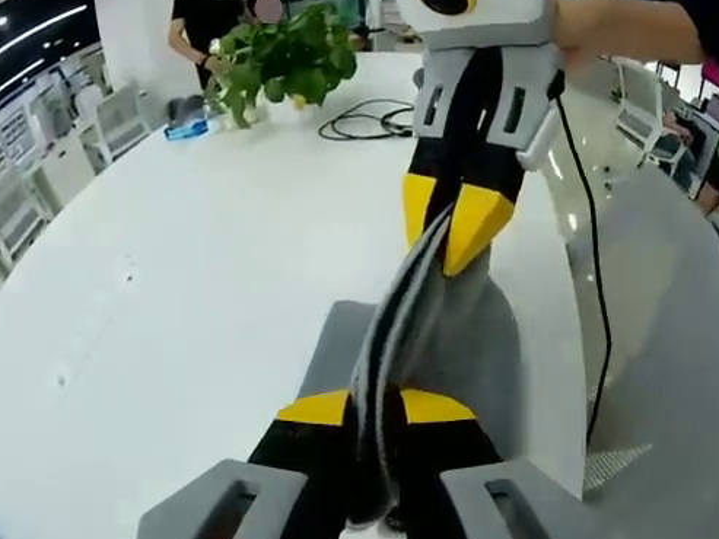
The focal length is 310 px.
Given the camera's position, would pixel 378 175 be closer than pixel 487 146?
No

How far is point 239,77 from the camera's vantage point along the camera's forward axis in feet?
1.772

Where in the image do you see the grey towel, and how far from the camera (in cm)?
[400, 319], 12.5 cm

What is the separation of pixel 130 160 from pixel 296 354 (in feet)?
2.837

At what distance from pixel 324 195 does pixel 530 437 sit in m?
0.416

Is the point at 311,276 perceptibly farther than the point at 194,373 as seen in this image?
Yes

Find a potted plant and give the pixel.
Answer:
(280, 57)

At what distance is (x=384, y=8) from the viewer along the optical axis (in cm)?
439.7

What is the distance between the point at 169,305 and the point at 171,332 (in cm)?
4.4

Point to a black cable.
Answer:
(360,124)

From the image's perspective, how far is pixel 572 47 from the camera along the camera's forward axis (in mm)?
112

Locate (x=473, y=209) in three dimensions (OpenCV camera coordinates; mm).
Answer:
(52, -28, 135)

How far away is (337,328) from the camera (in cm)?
28.9

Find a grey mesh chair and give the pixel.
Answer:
(616, 466)

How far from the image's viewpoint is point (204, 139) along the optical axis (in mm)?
702

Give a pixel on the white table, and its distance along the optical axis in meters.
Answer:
(178,290), 0.357 meters

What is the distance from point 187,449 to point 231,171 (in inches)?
19.56

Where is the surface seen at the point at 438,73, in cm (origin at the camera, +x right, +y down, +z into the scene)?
(4.4, -11.5, 15.1)

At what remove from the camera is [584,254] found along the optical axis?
0.332 meters

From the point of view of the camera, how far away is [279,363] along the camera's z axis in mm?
285

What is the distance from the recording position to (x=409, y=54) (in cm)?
134.1

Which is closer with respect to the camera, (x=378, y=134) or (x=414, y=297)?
(x=414, y=297)
